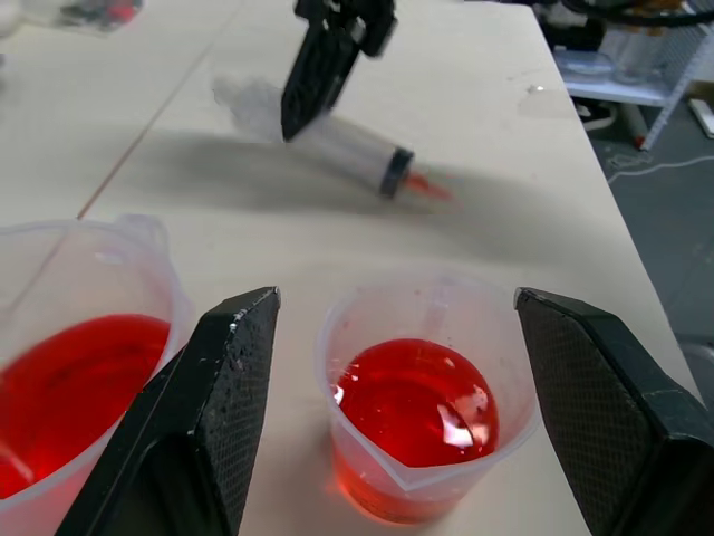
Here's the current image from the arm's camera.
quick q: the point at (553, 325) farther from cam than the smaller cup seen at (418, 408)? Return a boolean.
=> false
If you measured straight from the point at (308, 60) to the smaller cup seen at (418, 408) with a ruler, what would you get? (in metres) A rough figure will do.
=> 0.21 m
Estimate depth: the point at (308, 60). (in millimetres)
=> 267 mm
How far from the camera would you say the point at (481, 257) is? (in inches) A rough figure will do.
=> 11 in
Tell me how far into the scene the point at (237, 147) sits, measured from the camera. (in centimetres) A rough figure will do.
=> 35 cm
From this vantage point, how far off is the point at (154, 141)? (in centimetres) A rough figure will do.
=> 36 cm
